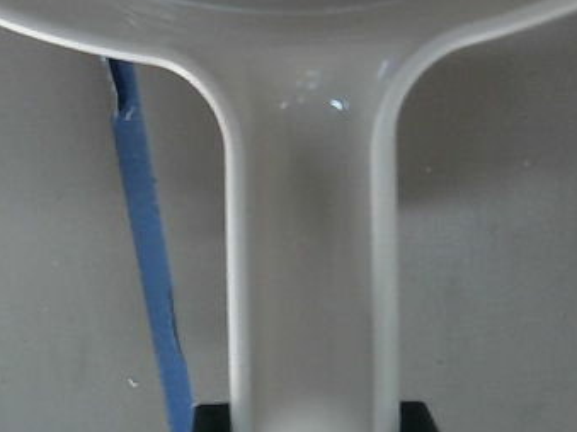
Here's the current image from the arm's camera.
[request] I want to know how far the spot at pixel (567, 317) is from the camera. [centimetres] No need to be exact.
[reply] 24 centimetres
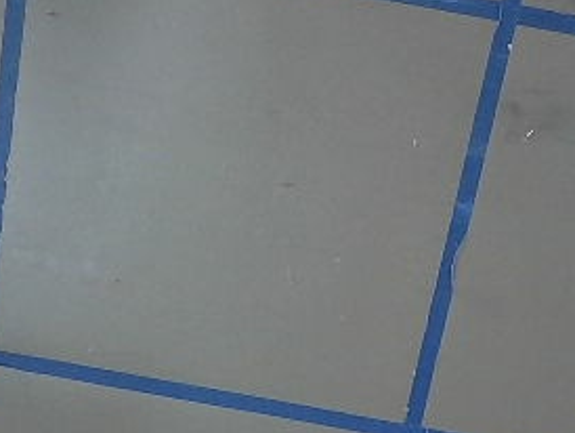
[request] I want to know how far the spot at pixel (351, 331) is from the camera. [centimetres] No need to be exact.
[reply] 53 centimetres
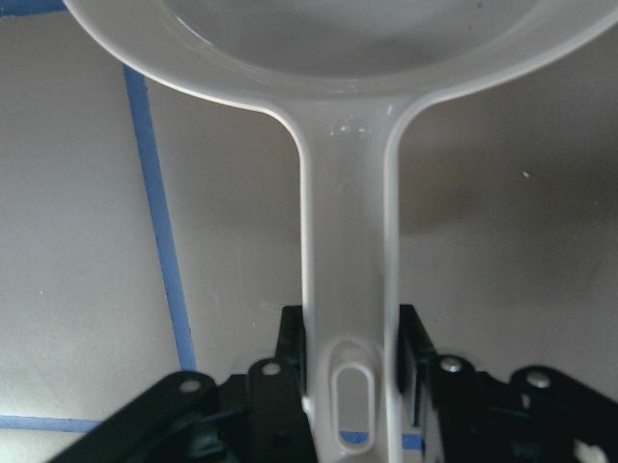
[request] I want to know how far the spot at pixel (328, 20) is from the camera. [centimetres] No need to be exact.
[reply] 19 centimetres
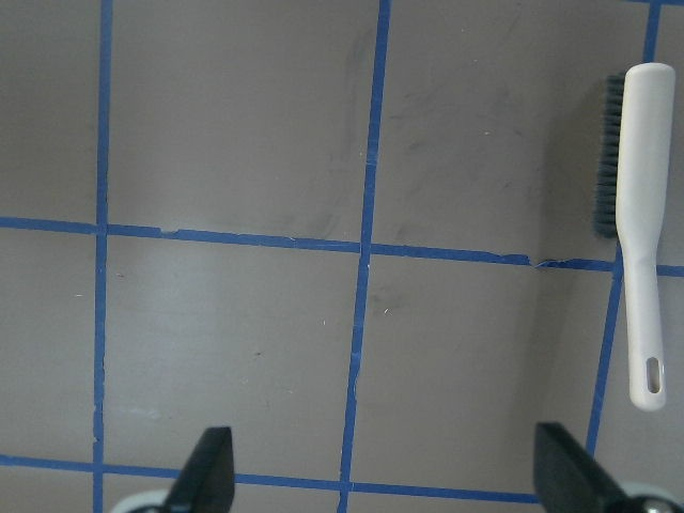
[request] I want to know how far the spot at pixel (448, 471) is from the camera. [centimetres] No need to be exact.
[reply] 49 centimetres
